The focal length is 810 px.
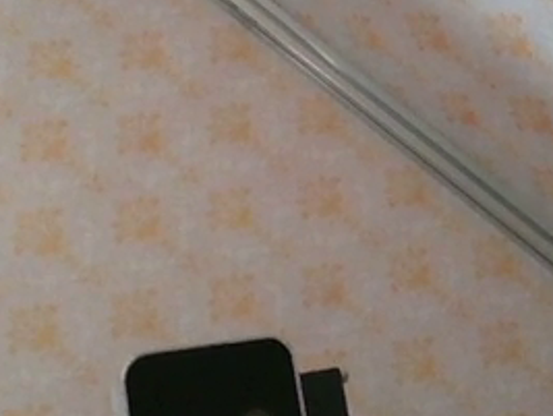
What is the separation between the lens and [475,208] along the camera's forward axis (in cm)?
85.2

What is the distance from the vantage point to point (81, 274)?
2.670 feet

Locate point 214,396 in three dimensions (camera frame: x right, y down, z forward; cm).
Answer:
(-1.5, 4.6, 19.9)

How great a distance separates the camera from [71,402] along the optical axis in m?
0.78

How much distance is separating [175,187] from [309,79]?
188 mm

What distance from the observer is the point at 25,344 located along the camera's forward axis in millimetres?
790

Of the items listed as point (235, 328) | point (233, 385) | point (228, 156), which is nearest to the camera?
point (233, 385)

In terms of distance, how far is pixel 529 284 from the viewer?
0.83 metres

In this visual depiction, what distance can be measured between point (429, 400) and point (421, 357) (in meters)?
0.04

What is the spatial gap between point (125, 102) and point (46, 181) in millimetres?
114

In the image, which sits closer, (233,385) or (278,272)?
(233,385)

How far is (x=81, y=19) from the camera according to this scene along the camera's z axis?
89.7 cm

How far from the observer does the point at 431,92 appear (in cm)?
80.8

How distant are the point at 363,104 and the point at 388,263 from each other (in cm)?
17.3

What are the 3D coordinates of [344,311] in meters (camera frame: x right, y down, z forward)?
(0.070, 0.105, 0.818)

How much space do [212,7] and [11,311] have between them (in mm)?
383

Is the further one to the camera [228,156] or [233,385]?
[228,156]

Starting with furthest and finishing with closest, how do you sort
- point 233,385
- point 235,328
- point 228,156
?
point 228,156 → point 235,328 → point 233,385

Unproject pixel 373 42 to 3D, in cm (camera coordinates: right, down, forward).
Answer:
(9.9, -16.7, 81.7)

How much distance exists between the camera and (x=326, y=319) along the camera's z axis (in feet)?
2.67

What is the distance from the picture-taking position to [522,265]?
0.84 m

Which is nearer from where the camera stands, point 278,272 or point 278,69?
point 278,272

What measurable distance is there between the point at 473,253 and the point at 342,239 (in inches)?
5.52
